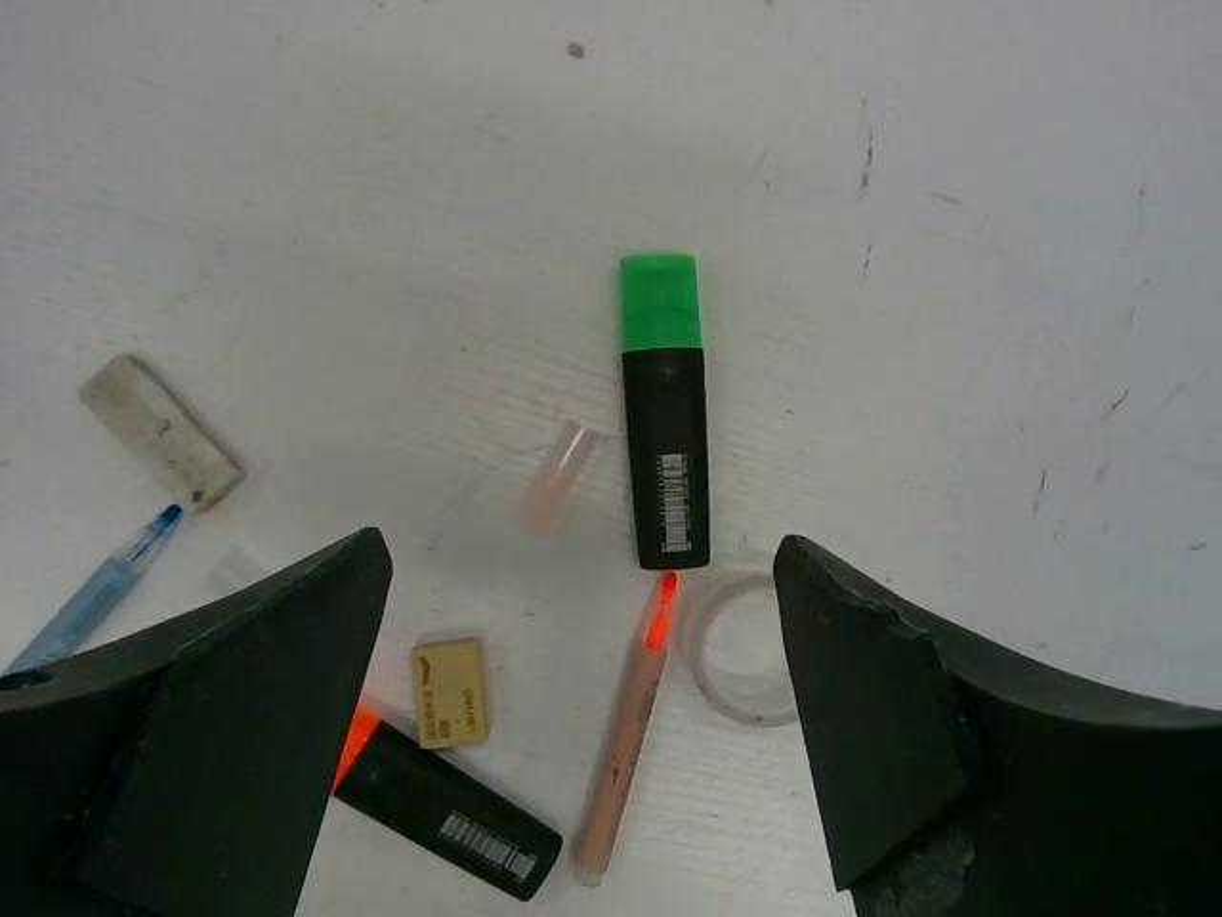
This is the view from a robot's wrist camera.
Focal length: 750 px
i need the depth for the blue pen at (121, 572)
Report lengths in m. It's 0.240 meters away.
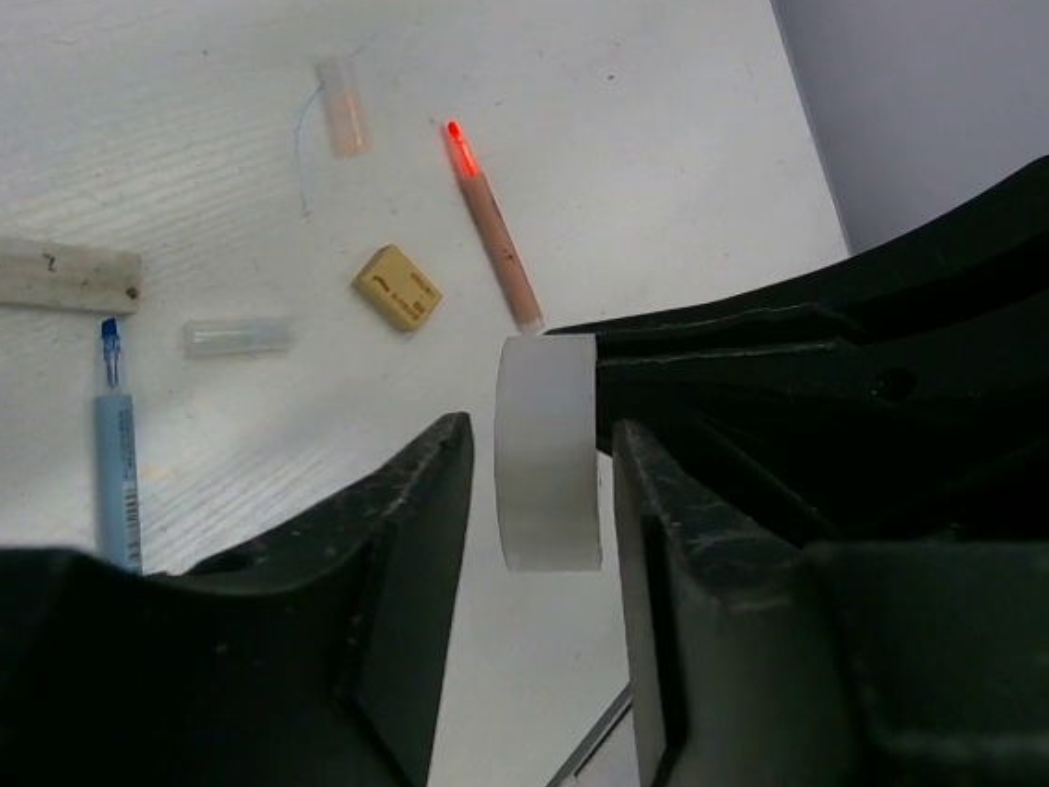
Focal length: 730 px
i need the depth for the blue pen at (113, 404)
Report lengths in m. It's 0.239 meters away.
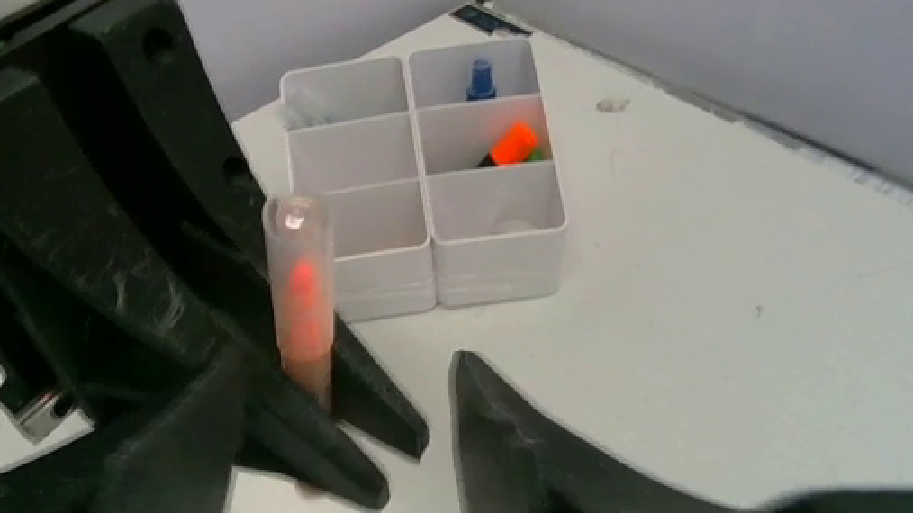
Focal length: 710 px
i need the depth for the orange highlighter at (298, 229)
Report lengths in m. It's 0.127 meters away.
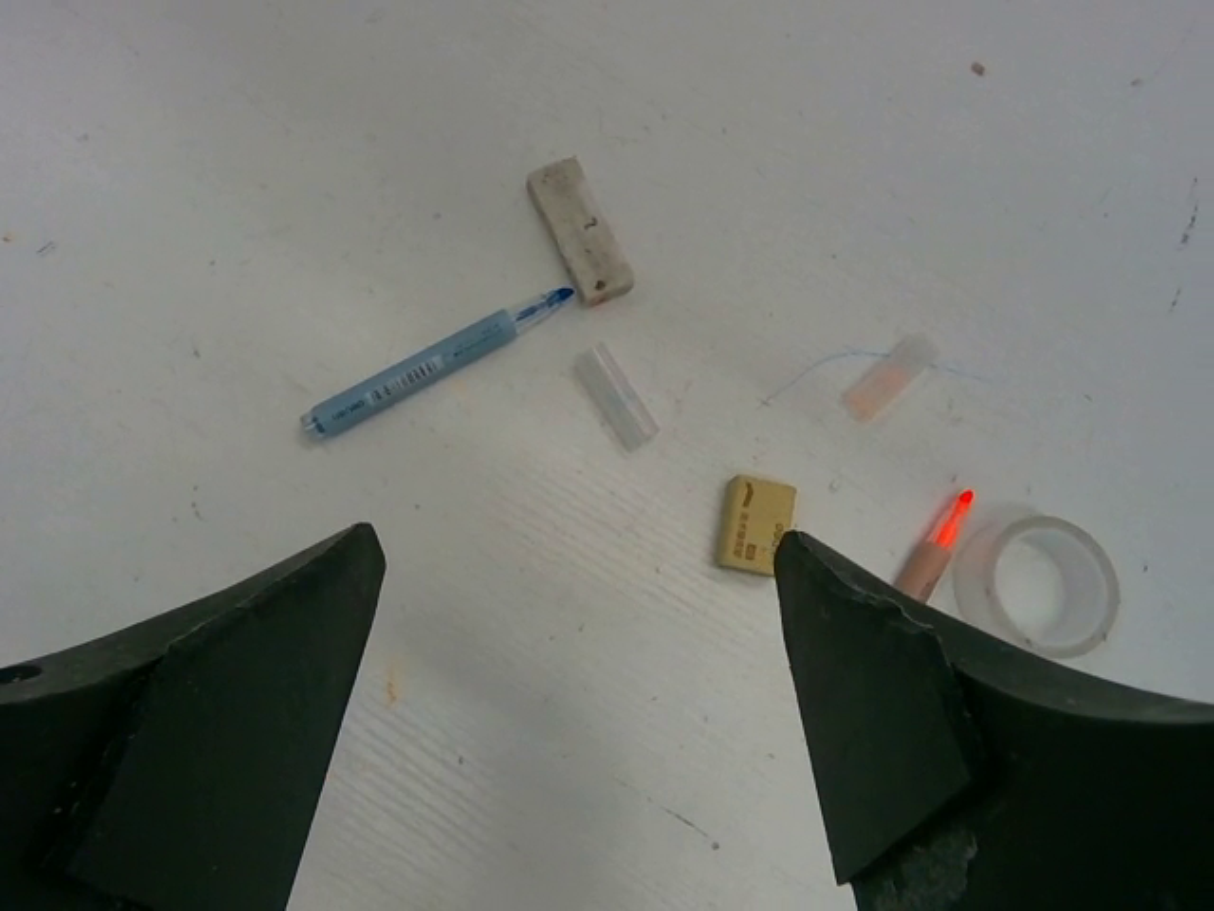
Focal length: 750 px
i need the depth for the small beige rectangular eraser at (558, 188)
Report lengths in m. It's 0.275 meters away.
